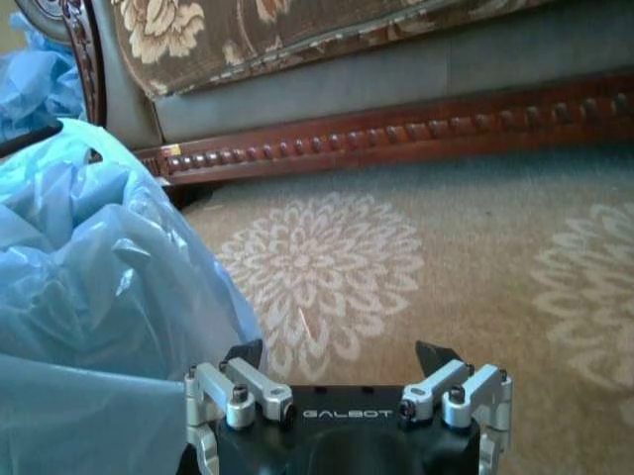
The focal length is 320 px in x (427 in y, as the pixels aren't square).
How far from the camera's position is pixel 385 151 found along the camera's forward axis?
2.093ft

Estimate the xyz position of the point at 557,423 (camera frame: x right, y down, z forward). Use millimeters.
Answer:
(237, 135, 320)

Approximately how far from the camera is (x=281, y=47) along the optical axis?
555mm

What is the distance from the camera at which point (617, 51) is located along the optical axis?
492mm

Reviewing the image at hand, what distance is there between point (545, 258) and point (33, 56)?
62.27 inches

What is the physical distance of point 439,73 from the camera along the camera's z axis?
57.0cm

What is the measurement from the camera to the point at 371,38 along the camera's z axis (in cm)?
51.2

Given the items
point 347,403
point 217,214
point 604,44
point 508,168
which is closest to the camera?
point 347,403

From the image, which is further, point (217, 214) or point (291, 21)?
point (217, 214)

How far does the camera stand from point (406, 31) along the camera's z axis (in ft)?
1.63

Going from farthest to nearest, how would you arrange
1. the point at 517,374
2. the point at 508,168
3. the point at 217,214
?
1. the point at 217,214
2. the point at 508,168
3. the point at 517,374

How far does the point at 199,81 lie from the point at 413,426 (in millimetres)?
656

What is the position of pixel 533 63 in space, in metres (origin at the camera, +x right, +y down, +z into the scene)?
(0.349, -0.221, 0.526)

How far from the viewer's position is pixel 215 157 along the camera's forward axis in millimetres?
773

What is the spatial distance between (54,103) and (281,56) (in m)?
1.10

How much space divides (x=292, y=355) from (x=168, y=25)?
20.03 inches

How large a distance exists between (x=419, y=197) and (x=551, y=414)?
423 millimetres

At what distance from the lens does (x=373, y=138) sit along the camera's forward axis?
25.12 inches

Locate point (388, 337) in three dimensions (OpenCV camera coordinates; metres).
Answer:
(0.095, 0.098, 0.448)

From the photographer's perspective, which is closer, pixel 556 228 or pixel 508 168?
pixel 556 228

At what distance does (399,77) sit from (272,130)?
276mm

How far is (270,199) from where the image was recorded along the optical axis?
0.86 meters
